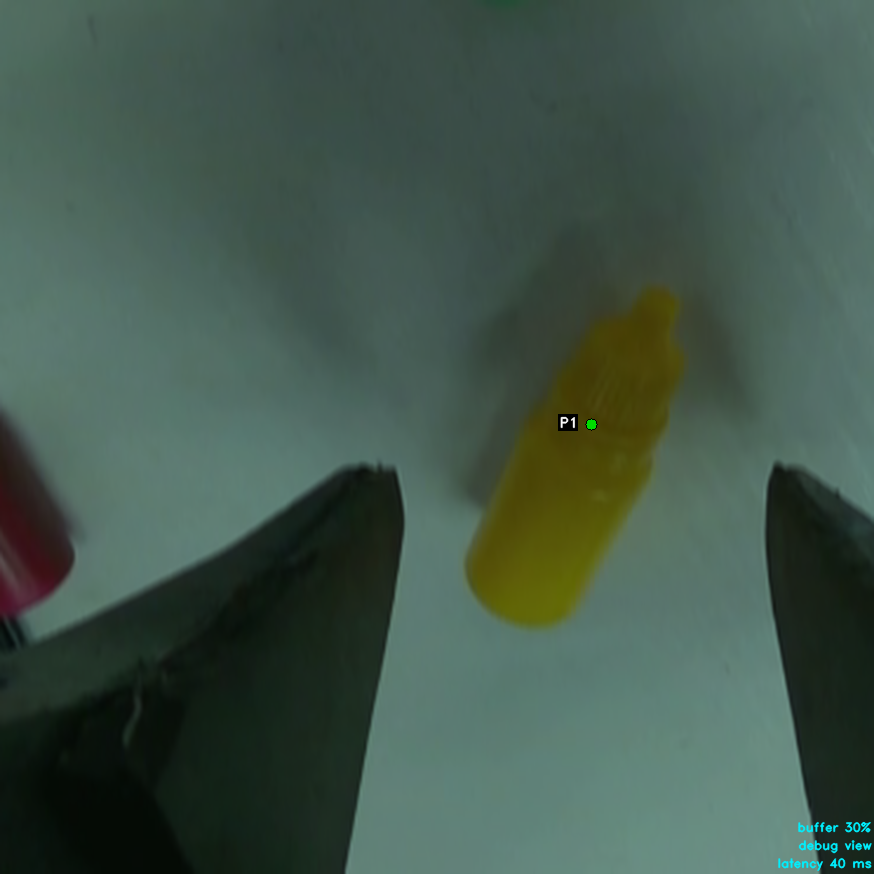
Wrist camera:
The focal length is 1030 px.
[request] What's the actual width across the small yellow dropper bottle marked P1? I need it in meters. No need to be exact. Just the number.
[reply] 0.02
